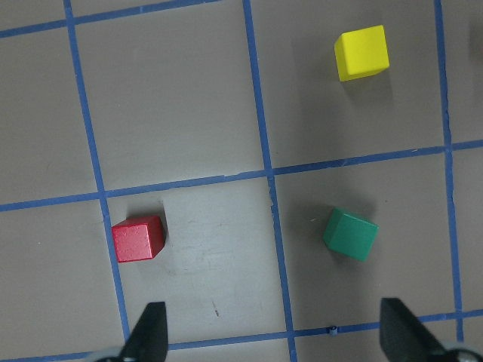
Which sideways direction, as seen in the image, moves the gripper away from the red block at (138, 237)?
(A) left
(B) right
(B)

Would the fingertips go beyond being level with the yellow cube at (361, 49) if the gripper moved 100 mm the way it points?
(A) No
(B) Yes
(A)

To reach the red block at (138, 237), does the green cube at (349, 235) need to go left or right, judging by the image?
(A) left
(B) right
(A)

Please indicate whether the yellow cube at (361, 49) is to the left or right of the robot's gripper in the image.
(A) right
(B) left
(A)

If the yellow cube at (361, 49) were slid to the green cube at (349, 235), which way would it move in the image, down or up?
(A) down
(B) up
(A)

